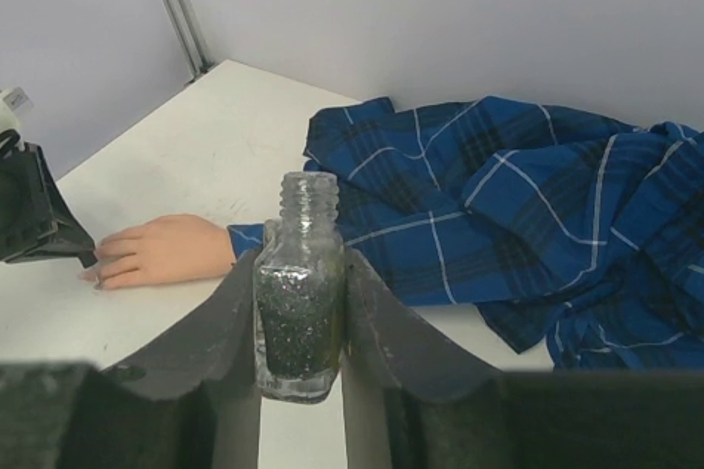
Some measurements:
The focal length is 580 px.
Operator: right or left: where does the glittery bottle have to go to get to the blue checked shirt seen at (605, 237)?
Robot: right
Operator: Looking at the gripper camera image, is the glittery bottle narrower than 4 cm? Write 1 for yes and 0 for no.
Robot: 1
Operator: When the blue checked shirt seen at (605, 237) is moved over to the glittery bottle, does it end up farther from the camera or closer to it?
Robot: closer
